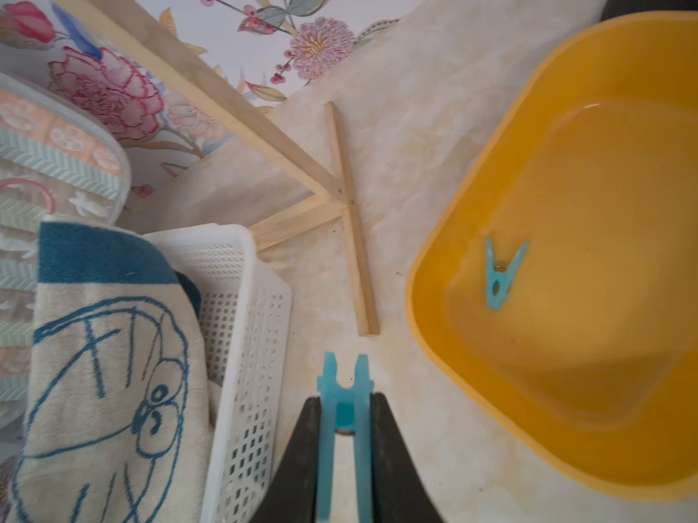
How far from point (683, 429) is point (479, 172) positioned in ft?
0.563

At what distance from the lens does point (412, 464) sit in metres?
0.069

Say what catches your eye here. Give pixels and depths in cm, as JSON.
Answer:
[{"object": "cartoon towel", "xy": [115, 362], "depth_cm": 26.6}, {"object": "white basket", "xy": [251, 344], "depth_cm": 25.8}, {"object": "yellow tub", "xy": [614, 408], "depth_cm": 19.3}, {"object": "blue clothespin", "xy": [344, 414], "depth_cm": 9.7}]

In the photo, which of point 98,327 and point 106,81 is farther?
point 106,81

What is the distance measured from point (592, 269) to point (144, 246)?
0.401 metres

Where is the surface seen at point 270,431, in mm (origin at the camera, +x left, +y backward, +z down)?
(81, -307, 163)

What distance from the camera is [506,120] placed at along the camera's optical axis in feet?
0.675

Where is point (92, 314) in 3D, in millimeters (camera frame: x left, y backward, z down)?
(223, -251, 42)

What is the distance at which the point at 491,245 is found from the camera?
0.810ft

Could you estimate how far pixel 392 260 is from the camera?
0.298 meters

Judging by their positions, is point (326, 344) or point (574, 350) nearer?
point (574, 350)

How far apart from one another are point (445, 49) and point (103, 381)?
460 mm

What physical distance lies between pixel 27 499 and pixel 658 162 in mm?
518

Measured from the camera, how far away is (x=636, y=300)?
199 millimetres

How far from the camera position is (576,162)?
23.3 cm

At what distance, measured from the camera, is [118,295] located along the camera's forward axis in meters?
0.269

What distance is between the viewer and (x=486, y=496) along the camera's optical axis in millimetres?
219

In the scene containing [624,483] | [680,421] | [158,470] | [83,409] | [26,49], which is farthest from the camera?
[26,49]
